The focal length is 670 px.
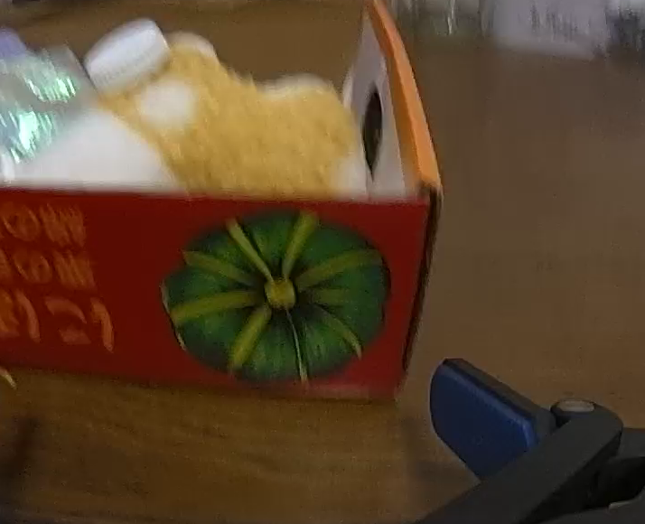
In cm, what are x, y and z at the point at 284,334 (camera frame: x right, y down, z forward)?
(-1.0, 2.0, 18.6)

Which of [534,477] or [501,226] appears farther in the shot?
[501,226]

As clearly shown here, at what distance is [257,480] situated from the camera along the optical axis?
178 millimetres

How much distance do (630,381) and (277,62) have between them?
257 mm

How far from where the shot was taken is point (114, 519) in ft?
0.532

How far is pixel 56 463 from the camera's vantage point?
0.175m

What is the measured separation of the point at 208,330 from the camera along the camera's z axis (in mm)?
186

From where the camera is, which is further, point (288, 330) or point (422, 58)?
point (422, 58)

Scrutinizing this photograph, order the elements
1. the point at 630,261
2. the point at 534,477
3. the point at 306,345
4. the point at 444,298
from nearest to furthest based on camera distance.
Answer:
the point at 534,477 → the point at 306,345 → the point at 444,298 → the point at 630,261

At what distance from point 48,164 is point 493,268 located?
0.174 m

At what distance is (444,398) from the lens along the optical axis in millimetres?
137

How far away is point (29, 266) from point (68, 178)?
0.040 metres

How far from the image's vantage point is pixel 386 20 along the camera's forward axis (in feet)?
1.004

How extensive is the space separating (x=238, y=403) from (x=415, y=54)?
383 mm

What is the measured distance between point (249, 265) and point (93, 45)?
0.844 ft

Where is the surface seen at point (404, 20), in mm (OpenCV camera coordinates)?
(78, -215, 578)

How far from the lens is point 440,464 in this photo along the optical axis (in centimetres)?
18.6

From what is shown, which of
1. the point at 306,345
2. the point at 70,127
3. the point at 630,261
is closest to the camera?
the point at 306,345

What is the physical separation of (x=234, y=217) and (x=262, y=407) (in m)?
0.066

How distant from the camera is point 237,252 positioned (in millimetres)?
170

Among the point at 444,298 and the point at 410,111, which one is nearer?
the point at 410,111

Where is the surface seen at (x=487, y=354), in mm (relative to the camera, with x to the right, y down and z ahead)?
(57, 32, 226)

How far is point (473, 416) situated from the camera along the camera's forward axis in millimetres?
122
